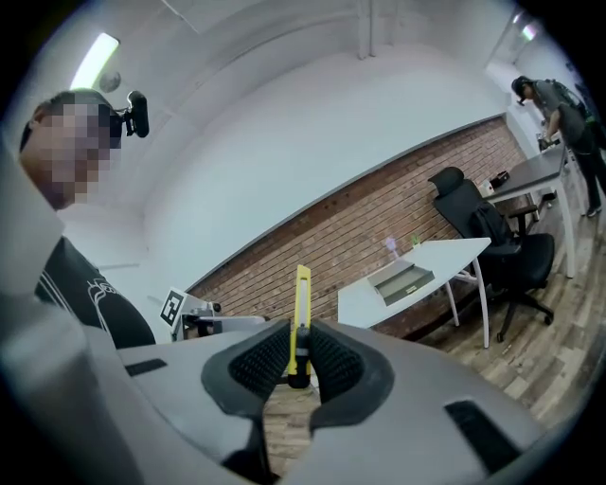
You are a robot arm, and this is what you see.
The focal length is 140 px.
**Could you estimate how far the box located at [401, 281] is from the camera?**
554 millimetres.

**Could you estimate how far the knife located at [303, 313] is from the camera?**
110 millimetres.

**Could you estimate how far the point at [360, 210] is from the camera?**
1033 millimetres.

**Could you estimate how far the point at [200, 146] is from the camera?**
1249 millimetres.

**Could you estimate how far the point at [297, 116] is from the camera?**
1003 millimetres.

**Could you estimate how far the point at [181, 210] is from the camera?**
1284 millimetres.

